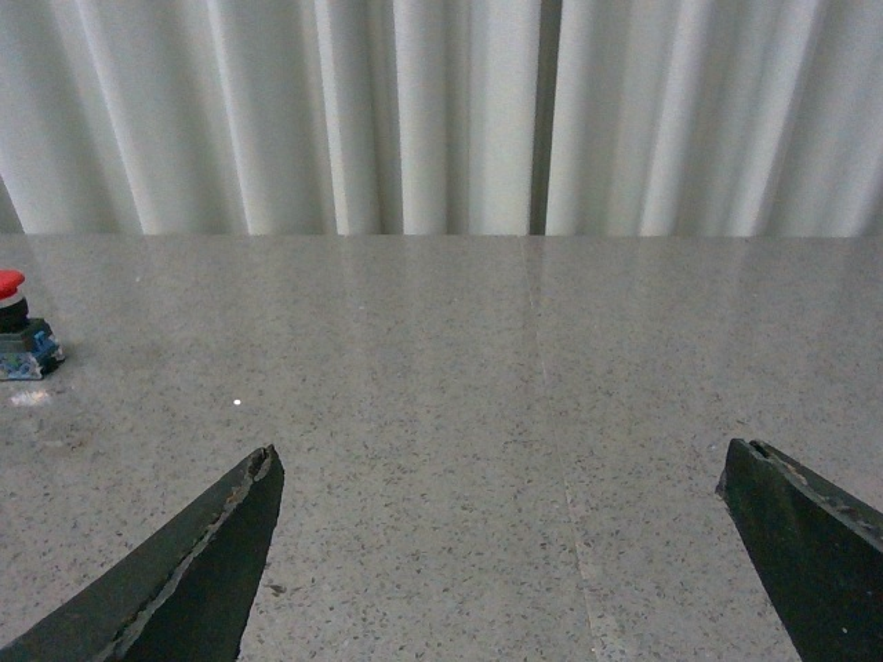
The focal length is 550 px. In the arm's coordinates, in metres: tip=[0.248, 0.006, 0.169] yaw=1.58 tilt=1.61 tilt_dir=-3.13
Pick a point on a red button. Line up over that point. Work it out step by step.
Red button: at (10, 279)
Spot straight below the gripper: below the picture
Offset right in the picture ≈ -0.313 m
Offset up in the picture ≈ 0.275 m
Picture right, in the arm's axes = (cos(yaw), sin(yaw)) = (cos(1.58), sin(1.58)) = (-0.009, 1.000)
Picture up, in the arm's axes = (-sin(yaw), cos(yaw)) = (-1.000, -0.009)
Move = offset right × picture right + offset up × picture up = -0.313 × (-0.009, 1.000) + 0.275 × (-1.000, -0.009) = (-0.272, -0.315) m
New position = tip + move = (0.248, 0.006) + (-0.272, -0.315) = (-0.024, -0.309) m
Distance to move = √((-0.272)² + (-0.315)²) = 0.416 m
Already lined up (within 0.02 m)? 0.416 ≥ 0.02, so no
